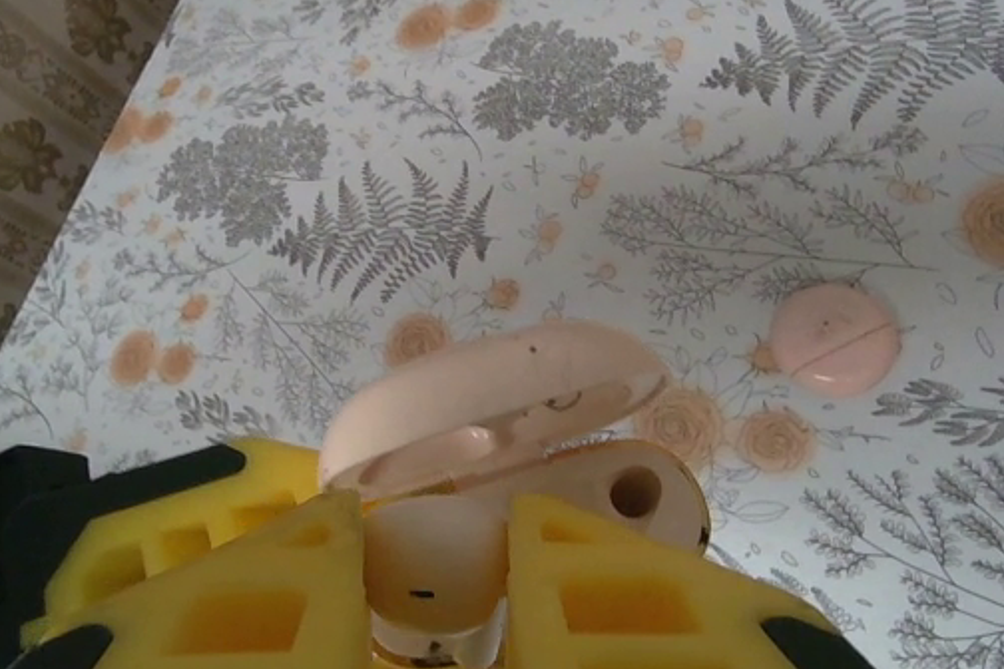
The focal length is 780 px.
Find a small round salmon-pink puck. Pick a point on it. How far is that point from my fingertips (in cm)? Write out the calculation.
Where the fingertips would meet: pixel (434, 534), depth ≈ 9.3 cm
Small round salmon-pink puck: pixel (831, 339), depth ≈ 33.0 cm
Forward = object depth - fingertip depth = 33.0 - 9.3 = 23.7 cm
Right of the fingertips ≈ 17.3 cm
Down from the fingertips ≈ 0.8 cm
Straight-line distance = √(forward² + right² + down²) = √(23.7² + 17.3² + 0.8²) = 29.4 cm
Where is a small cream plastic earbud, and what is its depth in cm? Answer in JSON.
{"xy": [433, 546], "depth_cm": 8.4}
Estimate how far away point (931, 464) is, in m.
0.31
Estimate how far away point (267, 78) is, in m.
0.60
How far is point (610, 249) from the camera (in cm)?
41.5
